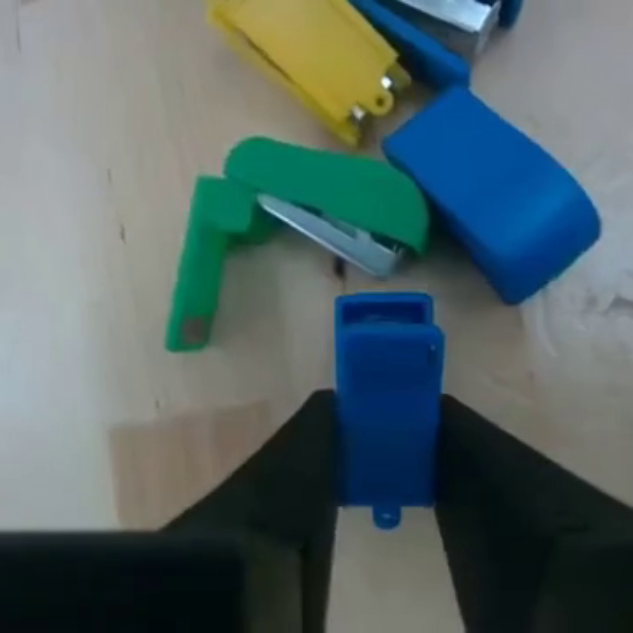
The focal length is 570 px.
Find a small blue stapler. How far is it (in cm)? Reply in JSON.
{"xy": [387, 380], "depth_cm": 8.6}
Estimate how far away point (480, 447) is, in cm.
8.2
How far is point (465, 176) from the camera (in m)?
0.09
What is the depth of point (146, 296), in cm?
11.7
